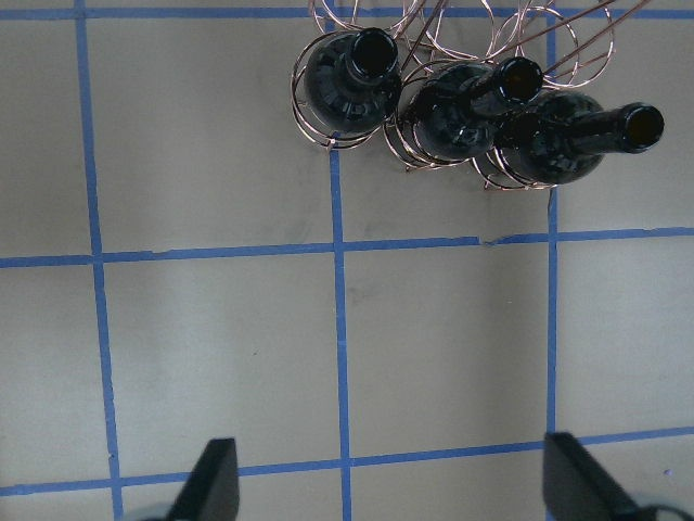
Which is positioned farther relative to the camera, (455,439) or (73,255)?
(455,439)

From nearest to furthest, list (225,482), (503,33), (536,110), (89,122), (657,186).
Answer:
(225,482)
(536,110)
(89,122)
(503,33)
(657,186)

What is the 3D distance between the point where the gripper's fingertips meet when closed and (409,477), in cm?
44.6

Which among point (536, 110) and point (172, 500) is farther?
point (172, 500)

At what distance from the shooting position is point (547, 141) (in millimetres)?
364

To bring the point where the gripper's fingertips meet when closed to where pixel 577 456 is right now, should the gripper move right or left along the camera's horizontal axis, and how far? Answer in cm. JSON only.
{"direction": "right", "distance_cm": 4.6}

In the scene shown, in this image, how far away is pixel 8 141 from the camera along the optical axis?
1.588 ft

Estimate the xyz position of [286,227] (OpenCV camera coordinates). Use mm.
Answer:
(-69, -31, 520)

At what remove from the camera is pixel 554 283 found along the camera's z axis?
55.7 centimetres

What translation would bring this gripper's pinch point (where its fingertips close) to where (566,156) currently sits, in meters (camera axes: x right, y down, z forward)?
(0.142, -0.132, 0.200)

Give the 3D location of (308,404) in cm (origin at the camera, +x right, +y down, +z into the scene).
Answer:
(-4.8, 15.9, 54.1)

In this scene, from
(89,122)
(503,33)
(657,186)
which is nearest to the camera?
(89,122)

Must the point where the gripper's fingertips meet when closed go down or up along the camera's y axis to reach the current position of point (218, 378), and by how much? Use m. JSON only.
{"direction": "down", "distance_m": 0.067}

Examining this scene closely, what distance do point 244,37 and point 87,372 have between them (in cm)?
37.5

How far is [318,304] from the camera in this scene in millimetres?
531

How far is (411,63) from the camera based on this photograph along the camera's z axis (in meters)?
0.517

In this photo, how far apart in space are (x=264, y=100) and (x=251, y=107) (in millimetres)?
15

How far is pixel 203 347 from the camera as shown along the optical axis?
1.716ft

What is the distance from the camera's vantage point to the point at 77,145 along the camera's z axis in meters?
0.491

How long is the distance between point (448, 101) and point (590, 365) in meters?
0.378

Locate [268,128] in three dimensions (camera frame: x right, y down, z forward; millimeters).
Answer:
(-86, -130, 508)

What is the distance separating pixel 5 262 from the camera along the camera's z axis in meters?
0.494

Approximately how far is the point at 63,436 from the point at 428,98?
1.609 feet

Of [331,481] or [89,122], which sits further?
[331,481]

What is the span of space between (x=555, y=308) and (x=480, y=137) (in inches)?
11.07

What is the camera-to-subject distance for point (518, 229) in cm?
54.6

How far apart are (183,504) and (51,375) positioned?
19.16 inches
